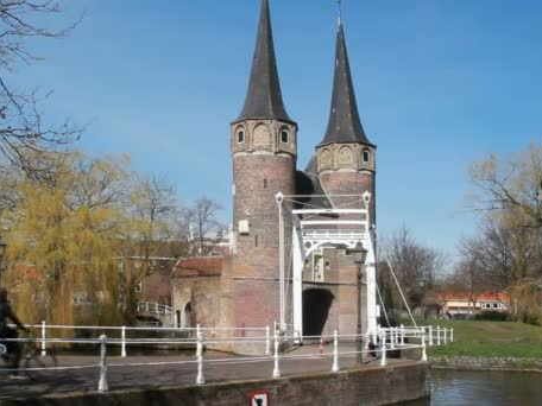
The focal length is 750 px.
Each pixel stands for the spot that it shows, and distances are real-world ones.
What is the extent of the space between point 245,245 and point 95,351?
7345 mm

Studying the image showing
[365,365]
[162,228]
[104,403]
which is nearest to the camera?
[104,403]

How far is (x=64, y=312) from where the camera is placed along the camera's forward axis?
88.0ft

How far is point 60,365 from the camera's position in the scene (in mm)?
14532

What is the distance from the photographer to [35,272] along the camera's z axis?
89.3 feet

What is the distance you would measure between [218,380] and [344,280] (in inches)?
870

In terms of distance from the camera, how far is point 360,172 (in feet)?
117

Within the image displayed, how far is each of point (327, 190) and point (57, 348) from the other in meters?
14.8

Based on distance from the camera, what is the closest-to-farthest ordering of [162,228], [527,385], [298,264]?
[527,385] < [298,264] < [162,228]

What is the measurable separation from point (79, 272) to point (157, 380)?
16.7 m

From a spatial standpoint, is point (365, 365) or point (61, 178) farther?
point (61, 178)

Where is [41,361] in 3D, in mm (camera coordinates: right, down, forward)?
(-4013, 2768, 13048)

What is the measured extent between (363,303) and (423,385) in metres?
14.1

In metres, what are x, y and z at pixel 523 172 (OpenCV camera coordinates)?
(11.12, -1.34, 33.14)

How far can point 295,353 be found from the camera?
26072 mm

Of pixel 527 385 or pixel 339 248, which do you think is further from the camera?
pixel 339 248

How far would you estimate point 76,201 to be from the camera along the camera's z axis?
100ft

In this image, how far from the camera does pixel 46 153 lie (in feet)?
32.7

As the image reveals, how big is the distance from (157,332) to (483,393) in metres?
19.5

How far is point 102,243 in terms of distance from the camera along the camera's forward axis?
28846mm

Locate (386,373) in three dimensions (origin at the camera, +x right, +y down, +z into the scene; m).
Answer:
(2.62, 3.86, 17.01)

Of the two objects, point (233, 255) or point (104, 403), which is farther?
point (233, 255)

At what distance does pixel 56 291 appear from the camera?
27255 millimetres
